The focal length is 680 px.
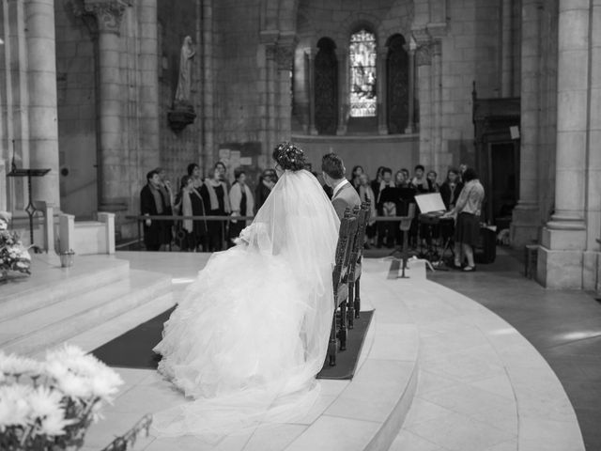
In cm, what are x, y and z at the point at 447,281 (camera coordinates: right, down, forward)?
(211, 80, 970)

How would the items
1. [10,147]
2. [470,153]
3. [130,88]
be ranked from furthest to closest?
[470,153] → [130,88] → [10,147]

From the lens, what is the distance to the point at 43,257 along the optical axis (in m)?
7.75

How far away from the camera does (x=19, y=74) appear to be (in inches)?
356

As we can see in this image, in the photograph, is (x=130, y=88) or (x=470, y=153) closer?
(x=130, y=88)

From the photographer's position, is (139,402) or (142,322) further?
(142,322)

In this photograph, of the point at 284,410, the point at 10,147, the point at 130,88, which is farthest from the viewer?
the point at 130,88

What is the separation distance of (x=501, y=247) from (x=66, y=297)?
374 inches

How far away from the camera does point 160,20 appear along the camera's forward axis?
51.2ft

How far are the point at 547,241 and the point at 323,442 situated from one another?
678 cm

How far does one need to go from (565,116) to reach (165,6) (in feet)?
34.6

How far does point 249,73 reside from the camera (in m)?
18.9

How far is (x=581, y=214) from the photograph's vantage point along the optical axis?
891cm

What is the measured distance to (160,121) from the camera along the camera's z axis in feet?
51.3

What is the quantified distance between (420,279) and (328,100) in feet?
48.9

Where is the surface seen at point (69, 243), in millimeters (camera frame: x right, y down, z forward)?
(-2842, 225, 8297)

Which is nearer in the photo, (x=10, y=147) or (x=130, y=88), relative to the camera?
(x=10, y=147)

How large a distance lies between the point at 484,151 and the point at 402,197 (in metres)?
3.62

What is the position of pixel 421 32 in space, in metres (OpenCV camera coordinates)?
(3.08, -4.92, 17.22)

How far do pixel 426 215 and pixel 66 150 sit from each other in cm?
736

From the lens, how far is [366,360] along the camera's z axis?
475cm

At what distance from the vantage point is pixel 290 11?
18.6m

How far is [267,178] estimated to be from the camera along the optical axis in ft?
36.0
